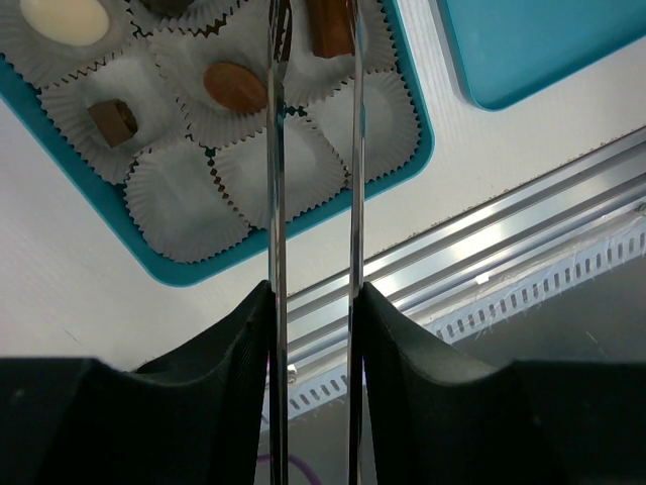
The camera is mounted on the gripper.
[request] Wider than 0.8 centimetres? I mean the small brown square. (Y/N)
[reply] Y.
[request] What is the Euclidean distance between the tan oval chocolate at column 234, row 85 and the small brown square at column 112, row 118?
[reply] 7.0 centimetres.
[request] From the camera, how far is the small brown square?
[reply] 21.9 centimetres.
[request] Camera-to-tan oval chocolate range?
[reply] 22.6 centimetres.
